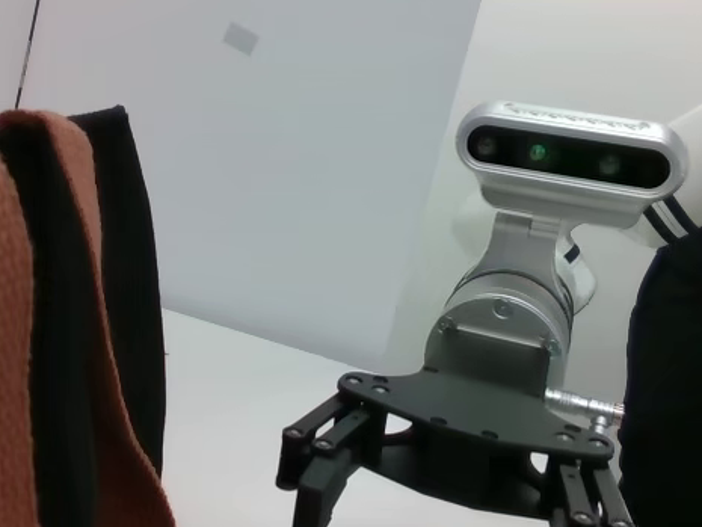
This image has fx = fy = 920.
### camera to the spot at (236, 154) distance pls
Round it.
From where the picture was taken, the spot at (236, 154) is about 34 inches away.

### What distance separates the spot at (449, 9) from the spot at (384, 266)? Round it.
Going straight from the spot at (449, 9) to the spot at (384, 266) covers 9 inches.

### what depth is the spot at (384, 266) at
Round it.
The camera's distance to the spot at (384, 266) comes out to 34 inches.

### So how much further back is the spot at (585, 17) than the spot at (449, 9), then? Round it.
From the camera, the spot at (585, 17) is more distant than the spot at (449, 9) by 32 inches.

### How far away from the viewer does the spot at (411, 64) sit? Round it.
The camera sees the spot at (411, 64) at a depth of 33 inches.

